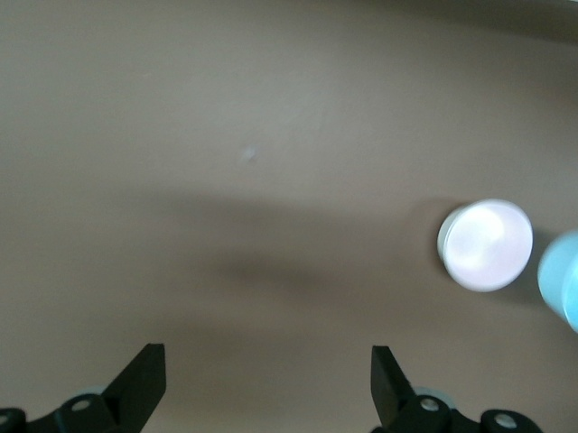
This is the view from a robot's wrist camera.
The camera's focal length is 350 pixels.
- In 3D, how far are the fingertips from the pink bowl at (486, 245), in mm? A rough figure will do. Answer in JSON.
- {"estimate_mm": 439}
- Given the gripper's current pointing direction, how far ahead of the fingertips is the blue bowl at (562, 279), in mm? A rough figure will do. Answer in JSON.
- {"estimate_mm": 260}
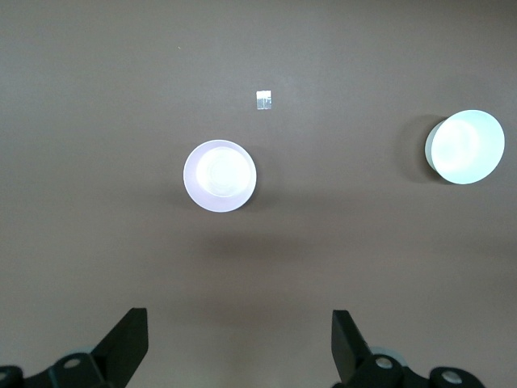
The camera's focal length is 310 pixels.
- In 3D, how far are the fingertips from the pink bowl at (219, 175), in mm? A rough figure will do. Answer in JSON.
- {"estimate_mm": 396}
